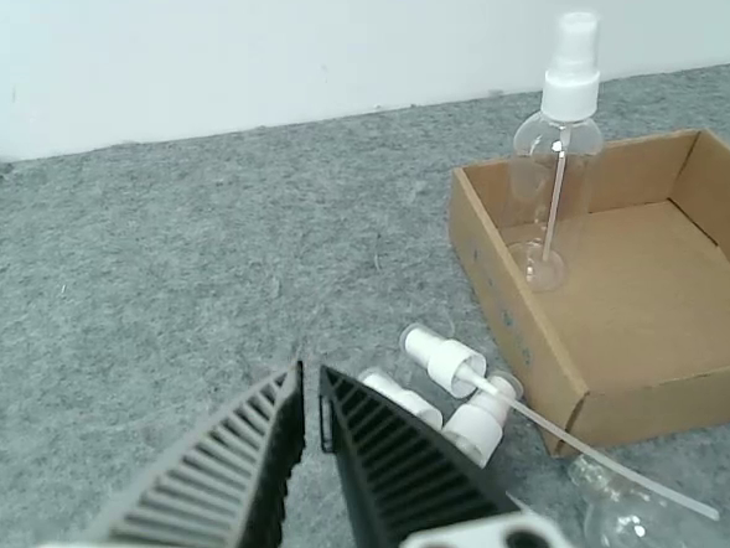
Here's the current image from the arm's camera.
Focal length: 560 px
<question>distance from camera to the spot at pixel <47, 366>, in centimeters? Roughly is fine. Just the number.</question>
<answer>30</answer>
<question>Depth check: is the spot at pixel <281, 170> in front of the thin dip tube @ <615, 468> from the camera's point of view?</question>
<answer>No.</answer>
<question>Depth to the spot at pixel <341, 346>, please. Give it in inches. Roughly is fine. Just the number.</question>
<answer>12</answer>
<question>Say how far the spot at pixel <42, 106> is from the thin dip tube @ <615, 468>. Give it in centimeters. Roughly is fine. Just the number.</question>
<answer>46</answer>
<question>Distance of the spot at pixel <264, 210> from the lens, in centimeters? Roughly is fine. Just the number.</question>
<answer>37</answer>
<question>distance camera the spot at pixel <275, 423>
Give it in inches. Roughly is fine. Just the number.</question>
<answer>4</answer>
